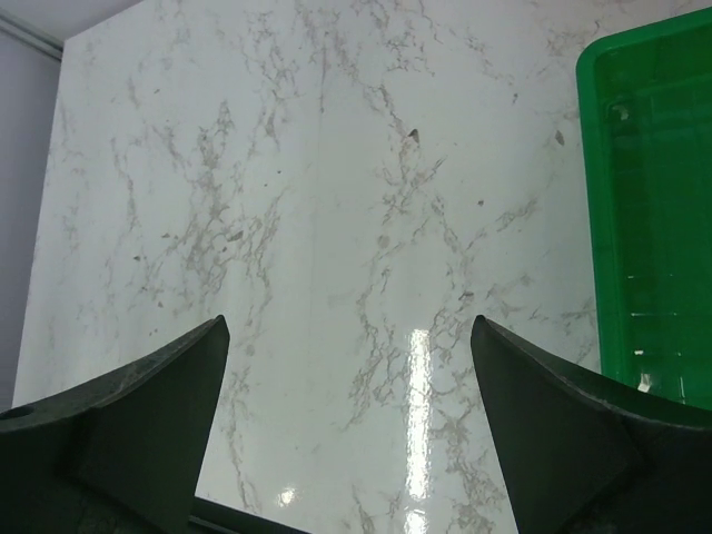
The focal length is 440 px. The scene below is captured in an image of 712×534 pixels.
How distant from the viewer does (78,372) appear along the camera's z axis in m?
0.63

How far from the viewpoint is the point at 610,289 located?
27.1 cm

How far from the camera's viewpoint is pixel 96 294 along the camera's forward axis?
2.098 feet

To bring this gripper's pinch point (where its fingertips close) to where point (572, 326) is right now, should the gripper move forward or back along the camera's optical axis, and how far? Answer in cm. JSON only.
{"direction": "forward", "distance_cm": 18.2}

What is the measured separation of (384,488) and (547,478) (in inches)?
13.02

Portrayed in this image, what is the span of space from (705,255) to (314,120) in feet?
1.23

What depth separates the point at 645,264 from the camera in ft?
1.02

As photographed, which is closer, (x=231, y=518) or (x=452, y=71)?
(x=452, y=71)

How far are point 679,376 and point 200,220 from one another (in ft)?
1.66

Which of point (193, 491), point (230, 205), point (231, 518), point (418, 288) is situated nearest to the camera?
point (193, 491)

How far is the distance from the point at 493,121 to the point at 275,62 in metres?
0.29

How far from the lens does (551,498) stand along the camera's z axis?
0.299ft

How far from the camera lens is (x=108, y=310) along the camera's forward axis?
61.9cm

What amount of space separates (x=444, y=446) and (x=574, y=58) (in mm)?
343

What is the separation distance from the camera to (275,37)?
533mm

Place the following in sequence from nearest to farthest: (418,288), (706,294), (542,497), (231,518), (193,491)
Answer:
(542,497), (193,491), (706,294), (418,288), (231,518)

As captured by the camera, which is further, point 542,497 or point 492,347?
point 492,347

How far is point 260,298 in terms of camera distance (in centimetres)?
48.4

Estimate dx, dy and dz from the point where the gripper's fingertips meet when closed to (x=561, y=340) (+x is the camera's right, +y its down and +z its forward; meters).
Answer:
(0.162, 0.036, 0.185)

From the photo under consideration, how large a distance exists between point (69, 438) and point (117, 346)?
0.61 meters

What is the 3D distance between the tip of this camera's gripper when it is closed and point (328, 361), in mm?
292

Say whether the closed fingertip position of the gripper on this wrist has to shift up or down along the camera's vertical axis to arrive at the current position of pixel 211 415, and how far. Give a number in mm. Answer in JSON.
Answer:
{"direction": "down", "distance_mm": 25}

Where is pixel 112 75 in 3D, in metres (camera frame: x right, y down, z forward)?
(-0.393, -0.315, 0.702)

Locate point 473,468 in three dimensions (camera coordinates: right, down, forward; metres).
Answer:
(0.097, 0.164, 0.352)

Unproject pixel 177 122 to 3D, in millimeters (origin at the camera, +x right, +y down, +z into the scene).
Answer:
(-246, -202, 602)

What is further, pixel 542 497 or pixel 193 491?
pixel 193 491

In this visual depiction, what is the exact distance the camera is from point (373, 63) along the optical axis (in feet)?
1.49
